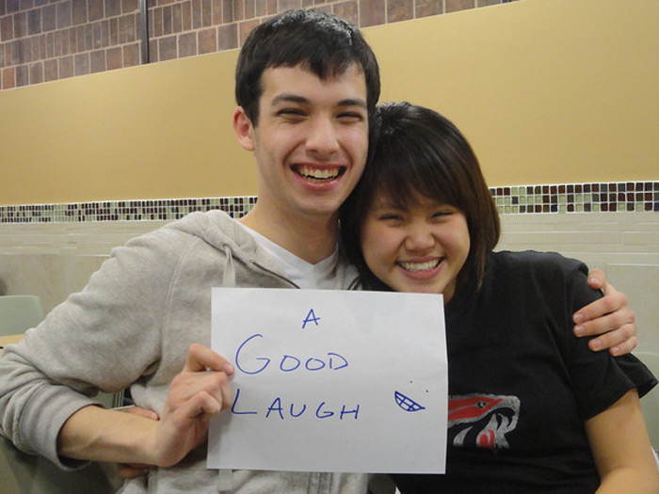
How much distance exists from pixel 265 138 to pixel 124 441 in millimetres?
521

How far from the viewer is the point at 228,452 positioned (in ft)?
2.93

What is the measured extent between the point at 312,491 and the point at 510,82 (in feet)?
5.75

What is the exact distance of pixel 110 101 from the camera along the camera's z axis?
3381mm

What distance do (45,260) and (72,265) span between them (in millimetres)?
246

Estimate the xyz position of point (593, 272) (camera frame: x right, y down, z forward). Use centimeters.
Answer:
(48, 5, 114)

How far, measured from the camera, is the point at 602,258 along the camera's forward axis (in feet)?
7.23

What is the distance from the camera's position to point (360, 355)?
2.98ft

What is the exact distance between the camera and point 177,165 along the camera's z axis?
3.19m

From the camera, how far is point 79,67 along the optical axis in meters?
4.20

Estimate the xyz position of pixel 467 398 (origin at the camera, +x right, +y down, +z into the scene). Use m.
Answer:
(0.23, 0.25, 1.05)

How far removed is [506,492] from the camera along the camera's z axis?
1.03 meters

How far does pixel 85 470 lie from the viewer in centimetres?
111

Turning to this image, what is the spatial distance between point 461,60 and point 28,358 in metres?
1.90

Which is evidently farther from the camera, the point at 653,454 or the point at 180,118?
the point at 180,118

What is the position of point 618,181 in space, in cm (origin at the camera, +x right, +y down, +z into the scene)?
(96, -22, 212)

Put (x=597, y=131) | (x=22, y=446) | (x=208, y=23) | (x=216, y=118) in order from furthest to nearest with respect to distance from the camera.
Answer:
1. (x=208, y=23)
2. (x=216, y=118)
3. (x=597, y=131)
4. (x=22, y=446)

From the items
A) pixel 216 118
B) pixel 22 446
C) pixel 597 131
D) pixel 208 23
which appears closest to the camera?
pixel 22 446

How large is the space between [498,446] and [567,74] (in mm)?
1559

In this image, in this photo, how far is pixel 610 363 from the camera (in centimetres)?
104

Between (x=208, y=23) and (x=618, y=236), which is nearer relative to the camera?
(x=618, y=236)

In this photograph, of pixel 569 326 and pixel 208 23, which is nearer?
pixel 569 326

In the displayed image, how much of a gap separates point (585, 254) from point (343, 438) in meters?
1.60
